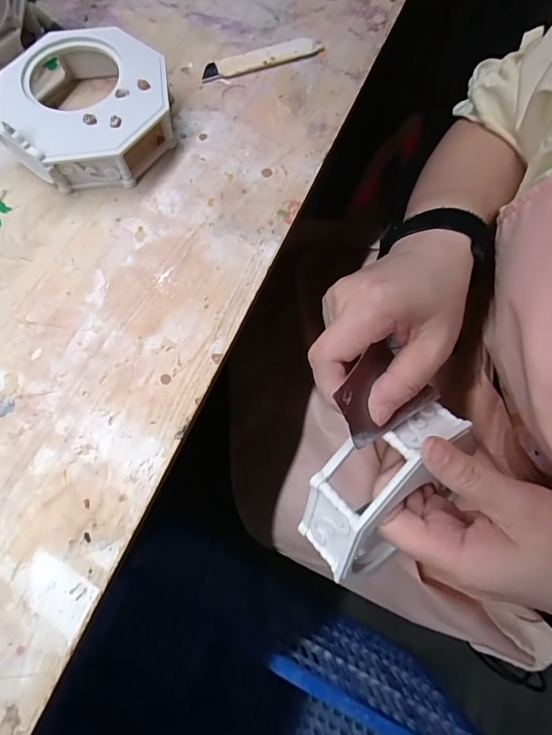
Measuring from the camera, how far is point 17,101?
8.98 inches

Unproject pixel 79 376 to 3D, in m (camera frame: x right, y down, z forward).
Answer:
(-0.119, 0.003, 0.234)

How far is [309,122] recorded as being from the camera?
28.3cm

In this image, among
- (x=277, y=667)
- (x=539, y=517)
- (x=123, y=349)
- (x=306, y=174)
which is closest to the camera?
(x=539, y=517)

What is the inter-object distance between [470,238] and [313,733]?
3.501 feet

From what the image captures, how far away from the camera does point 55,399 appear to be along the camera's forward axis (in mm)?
230

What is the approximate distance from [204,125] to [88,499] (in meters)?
0.264

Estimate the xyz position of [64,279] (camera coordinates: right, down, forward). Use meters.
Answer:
(-0.139, -0.060, 0.245)

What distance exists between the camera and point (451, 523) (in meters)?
0.230

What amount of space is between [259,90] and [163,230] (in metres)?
0.148

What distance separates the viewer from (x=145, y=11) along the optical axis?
0.298 metres

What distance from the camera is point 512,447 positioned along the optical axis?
322 millimetres

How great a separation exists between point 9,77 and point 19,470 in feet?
0.845

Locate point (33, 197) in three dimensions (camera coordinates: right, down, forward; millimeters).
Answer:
(-173, -122, 254)

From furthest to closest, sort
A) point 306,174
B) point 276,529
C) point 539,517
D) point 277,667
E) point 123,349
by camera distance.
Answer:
point 277,667
point 276,529
point 306,174
point 123,349
point 539,517

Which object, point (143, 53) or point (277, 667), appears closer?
point (143, 53)

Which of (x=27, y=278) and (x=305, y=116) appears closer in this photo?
(x=27, y=278)

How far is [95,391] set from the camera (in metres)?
0.234

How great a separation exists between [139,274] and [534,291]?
0.774 ft

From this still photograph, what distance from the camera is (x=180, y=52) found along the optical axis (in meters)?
0.288

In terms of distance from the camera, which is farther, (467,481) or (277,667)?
(277,667)

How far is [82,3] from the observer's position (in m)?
0.294

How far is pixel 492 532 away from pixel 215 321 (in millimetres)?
181
